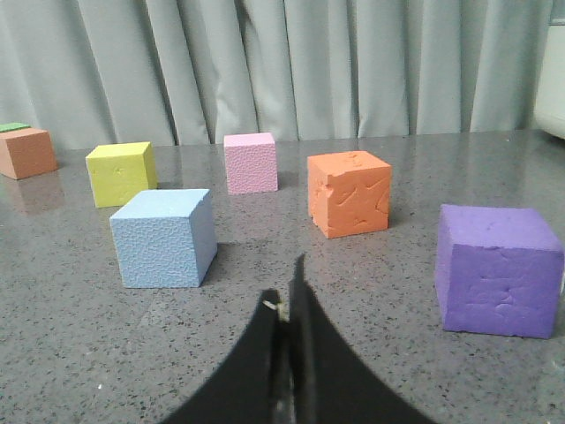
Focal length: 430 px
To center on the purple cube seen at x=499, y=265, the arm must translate right.
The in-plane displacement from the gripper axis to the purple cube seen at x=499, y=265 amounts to 4.6in to the right and 1.9in down.
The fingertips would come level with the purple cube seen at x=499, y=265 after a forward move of 4.7in.
